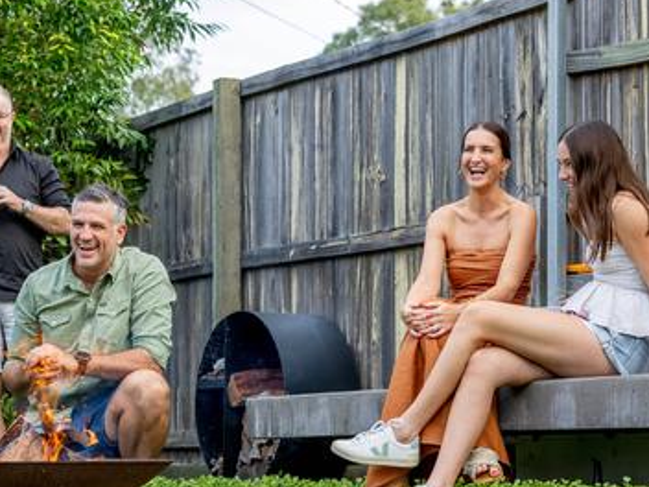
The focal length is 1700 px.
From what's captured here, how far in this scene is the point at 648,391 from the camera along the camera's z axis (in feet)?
17.3

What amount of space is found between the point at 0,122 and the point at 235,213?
2.25m

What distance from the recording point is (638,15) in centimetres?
654

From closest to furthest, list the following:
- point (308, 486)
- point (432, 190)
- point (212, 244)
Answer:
1. point (308, 486)
2. point (432, 190)
3. point (212, 244)

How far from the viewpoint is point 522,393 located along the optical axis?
18.4ft

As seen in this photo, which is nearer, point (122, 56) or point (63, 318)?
point (63, 318)

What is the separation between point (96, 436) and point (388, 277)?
2.73 meters

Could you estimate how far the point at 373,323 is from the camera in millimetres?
7875

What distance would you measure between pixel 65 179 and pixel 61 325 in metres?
4.09

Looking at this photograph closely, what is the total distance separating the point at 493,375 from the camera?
5.39 m

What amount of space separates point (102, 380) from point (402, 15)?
1154 inches

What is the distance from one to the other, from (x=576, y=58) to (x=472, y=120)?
2.42 feet

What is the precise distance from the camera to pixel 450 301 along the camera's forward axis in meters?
6.04

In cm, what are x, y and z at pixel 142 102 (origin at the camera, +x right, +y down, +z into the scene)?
(-366, -285, 3424)

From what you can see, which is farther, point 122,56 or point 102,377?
point 122,56

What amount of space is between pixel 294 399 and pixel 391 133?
5.65ft

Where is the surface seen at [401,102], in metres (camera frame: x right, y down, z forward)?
(0.35, -0.64, 7.81)

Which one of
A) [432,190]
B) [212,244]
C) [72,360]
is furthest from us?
[212,244]

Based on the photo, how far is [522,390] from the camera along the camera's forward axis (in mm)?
5597

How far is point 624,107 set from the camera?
21.6 ft

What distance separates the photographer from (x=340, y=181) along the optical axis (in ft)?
26.7

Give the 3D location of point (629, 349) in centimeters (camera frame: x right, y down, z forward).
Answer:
(98, 34, 556)

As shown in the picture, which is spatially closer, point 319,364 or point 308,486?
point 308,486
